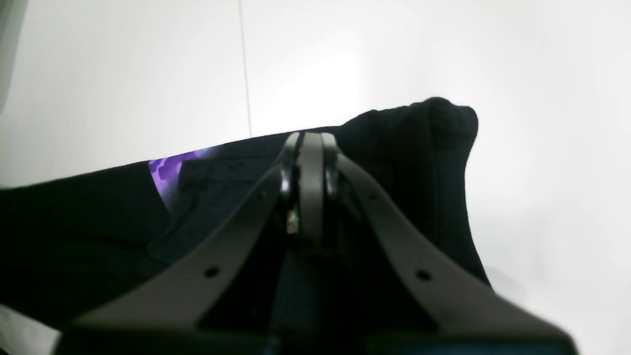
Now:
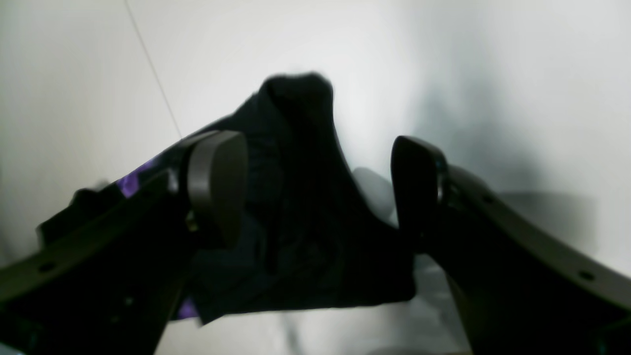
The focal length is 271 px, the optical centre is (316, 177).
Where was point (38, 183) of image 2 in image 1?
[58, 125]
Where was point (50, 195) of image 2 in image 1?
[67, 142]
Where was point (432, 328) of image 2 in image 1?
out of view
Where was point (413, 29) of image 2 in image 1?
[602, 82]
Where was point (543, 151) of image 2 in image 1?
out of view
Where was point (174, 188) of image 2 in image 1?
on the gripper
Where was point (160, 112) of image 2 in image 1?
[237, 88]
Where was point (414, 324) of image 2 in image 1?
out of view
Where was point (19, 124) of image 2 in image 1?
[60, 57]
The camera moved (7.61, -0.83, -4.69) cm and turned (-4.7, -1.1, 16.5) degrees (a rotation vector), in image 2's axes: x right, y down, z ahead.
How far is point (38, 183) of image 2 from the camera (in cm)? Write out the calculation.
In image 1: (58, 125)
Lens distortion: small
Corrected for the turn = (58, 125) rotated by (4.7, 1.1, -16.5) degrees = (59, 178)
Shift in x = 59 − 38 = 21 px
Pixels from centre = 59 − 316 = -257 px
Depth = (focal length × move right − pixels from centre × move ahead) / shift = (271 × 7.61 − (-257) × (-4.69)) / 21 = (2062.31 − 1205.33) / 21 = 856.98 / 21 = 40.8 cm
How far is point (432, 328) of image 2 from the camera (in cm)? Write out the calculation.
In image 1: out of view, so can't triangulate
Depth by eye ≈ 19.5 cm
